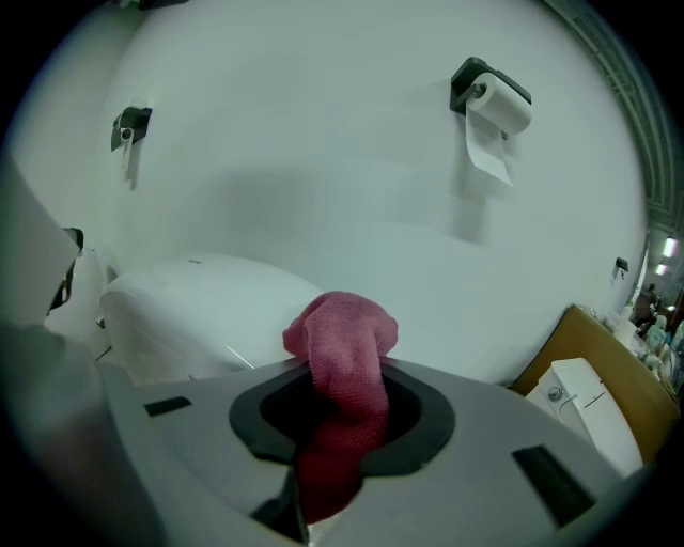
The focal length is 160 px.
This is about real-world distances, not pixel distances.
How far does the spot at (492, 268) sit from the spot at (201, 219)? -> approx. 76.8 cm
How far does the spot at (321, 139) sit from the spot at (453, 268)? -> approx. 40.2 cm
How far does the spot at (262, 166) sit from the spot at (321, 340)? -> approx. 37.5 cm
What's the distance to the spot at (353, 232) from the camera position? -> approx. 32.6 cm
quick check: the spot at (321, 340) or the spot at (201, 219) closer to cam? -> the spot at (321, 340)
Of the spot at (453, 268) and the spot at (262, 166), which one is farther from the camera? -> the spot at (453, 268)
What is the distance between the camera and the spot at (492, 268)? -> approx. 32.7 cm
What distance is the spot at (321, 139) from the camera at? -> approx. 26.3 cm
